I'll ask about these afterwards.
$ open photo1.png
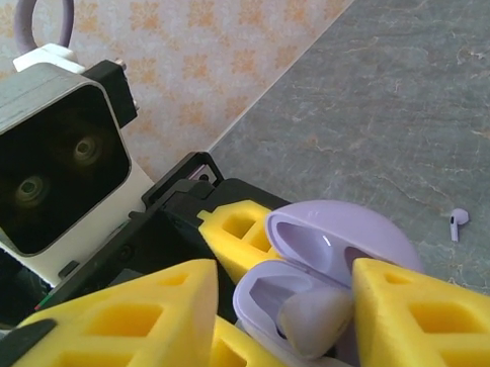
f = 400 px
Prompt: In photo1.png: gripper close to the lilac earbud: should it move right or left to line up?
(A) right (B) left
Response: (A)

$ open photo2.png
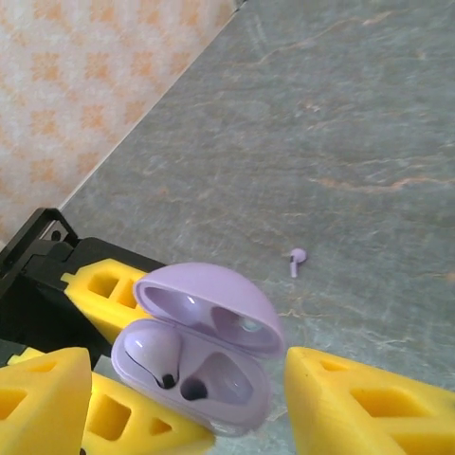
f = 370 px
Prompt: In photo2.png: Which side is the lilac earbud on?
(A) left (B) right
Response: (A)

